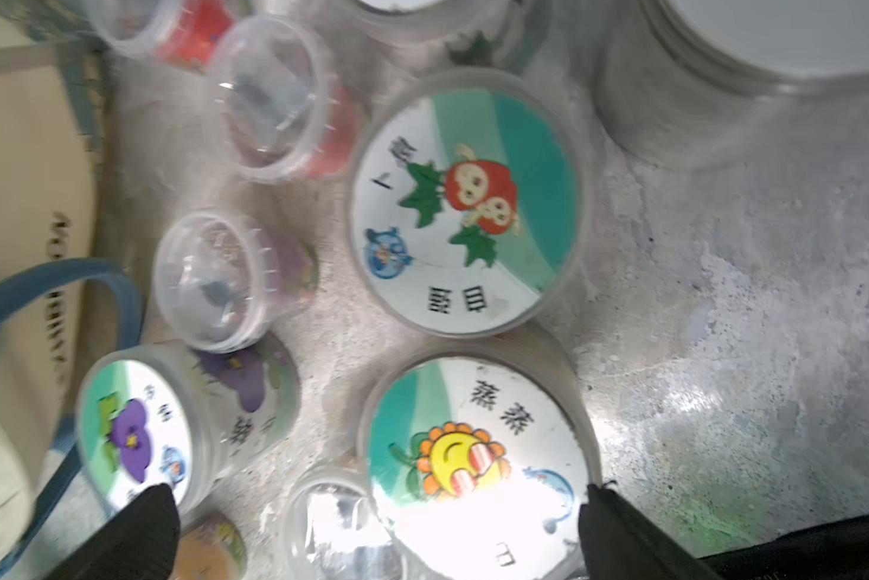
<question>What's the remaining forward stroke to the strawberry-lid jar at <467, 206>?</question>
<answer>about 0.067 meters</answer>
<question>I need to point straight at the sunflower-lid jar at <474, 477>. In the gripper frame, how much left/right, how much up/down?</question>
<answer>right 0.030 meters, down 0.024 meters</answer>
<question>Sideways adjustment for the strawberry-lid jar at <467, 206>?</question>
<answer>right 0.027 meters</answer>
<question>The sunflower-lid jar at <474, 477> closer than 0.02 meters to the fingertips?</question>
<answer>no</answer>
